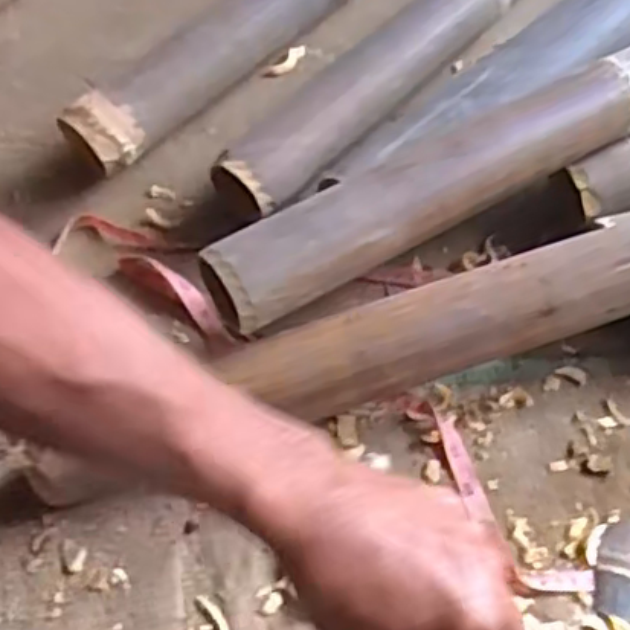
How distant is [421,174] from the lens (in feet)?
1.798

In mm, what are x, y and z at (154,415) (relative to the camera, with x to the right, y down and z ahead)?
(-62, 39, 368)

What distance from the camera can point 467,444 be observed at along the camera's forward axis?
1.926ft

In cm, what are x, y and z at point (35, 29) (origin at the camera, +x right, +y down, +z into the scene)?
(-23.1, -23.9, 77.1)

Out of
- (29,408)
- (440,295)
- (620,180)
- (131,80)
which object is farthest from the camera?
(131,80)

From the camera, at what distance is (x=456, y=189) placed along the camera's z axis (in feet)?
1.816

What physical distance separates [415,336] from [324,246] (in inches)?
3.03

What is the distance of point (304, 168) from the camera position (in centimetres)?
64.9

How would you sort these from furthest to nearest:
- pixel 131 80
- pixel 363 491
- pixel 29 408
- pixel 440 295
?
pixel 131 80, pixel 440 295, pixel 363 491, pixel 29 408

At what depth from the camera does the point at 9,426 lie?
370mm

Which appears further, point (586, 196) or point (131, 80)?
point (131, 80)

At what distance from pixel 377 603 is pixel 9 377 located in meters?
0.177

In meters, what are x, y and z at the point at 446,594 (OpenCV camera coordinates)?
(0.057, 0.120, 0.389)

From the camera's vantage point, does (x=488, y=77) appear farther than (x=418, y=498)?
Yes

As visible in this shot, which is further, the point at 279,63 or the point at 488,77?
the point at 279,63

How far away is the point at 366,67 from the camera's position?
659mm

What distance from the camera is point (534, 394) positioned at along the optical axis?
0.597 meters

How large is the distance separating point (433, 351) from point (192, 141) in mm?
286

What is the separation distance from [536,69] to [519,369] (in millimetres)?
217

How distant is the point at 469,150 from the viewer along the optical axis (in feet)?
1.826

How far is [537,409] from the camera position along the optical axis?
0.593m

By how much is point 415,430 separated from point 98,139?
307mm

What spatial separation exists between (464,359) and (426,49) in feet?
0.849
